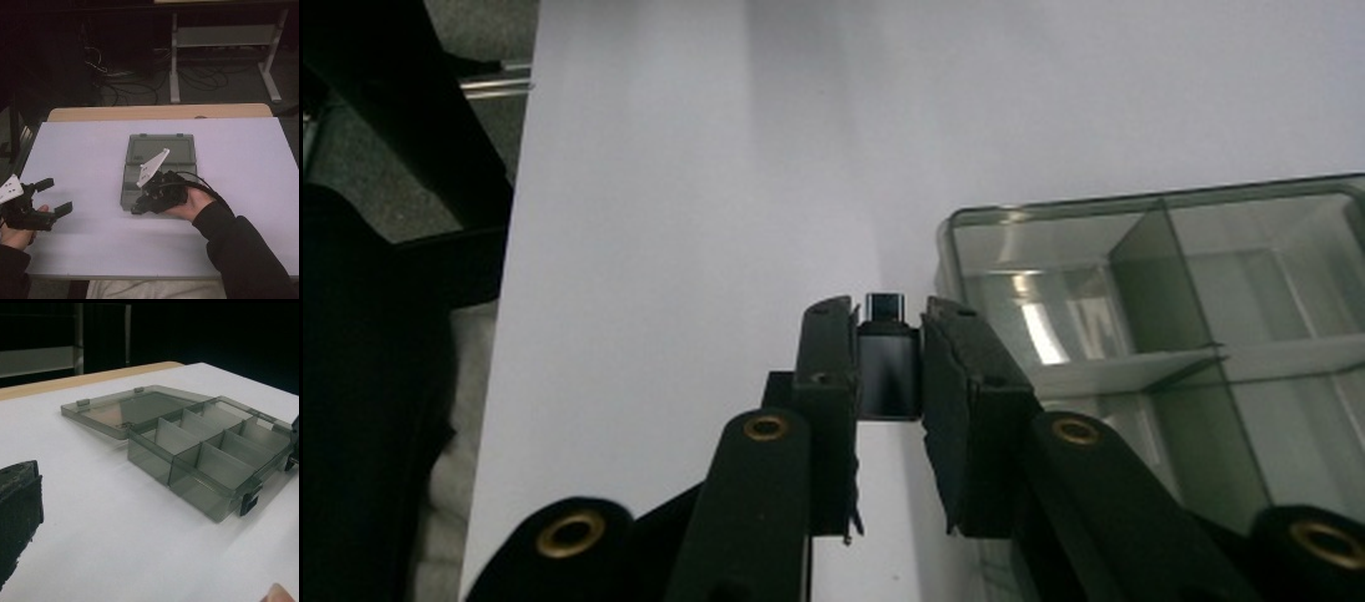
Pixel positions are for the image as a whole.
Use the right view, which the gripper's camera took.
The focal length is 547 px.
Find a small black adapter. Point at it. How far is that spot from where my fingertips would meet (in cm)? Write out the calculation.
Where the fingertips would meet: pixel (876, 333), depth ≈ 11.2 cm
Small black adapter: pixel (887, 368), depth ≈ 8.9 cm
Forward = object depth - fingertip depth = 8.9 - 11.2 = -2.3 cm
Right of the fingertips ≈ 0.0 cm
Down from the fingertips ≈ 0.4 cm
Straight-line distance = sqrt(forward^2 + right^2 + down^2) = sqrt((-2.3)^2 + 0.0^2 + 0.4^2) = 2.3 cm
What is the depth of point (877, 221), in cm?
20.8
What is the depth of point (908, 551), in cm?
16.4
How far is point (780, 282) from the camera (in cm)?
19.9
